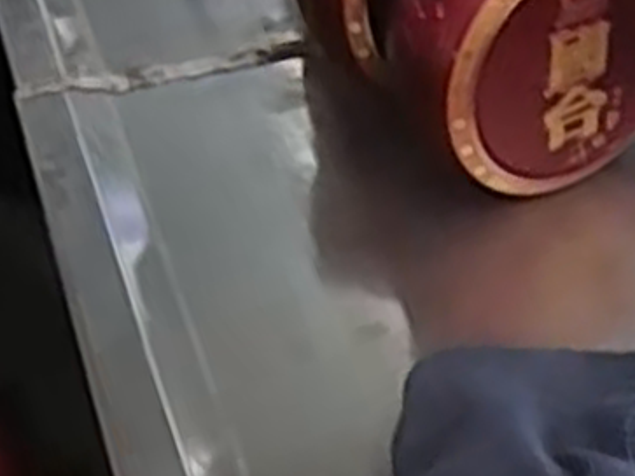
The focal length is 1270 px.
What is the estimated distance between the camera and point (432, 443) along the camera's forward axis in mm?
445

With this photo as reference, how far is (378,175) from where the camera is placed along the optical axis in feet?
2.21

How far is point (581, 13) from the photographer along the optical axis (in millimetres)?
535

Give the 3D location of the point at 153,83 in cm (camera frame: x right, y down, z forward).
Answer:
(-8.0, -7.7, 68.6)

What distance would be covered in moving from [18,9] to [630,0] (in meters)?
0.48

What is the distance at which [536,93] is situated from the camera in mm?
555

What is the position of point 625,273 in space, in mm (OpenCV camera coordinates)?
(140, 16, 570)

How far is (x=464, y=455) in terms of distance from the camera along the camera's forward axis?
429 millimetres

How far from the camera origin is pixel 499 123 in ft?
1.83

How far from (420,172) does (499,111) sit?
0.333ft

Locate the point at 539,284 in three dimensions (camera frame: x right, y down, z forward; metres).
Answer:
(0.103, 0.021, 0.583)

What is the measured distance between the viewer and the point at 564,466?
0.42m

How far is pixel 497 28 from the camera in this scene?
53.0 cm

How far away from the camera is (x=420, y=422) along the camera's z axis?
46.3 cm
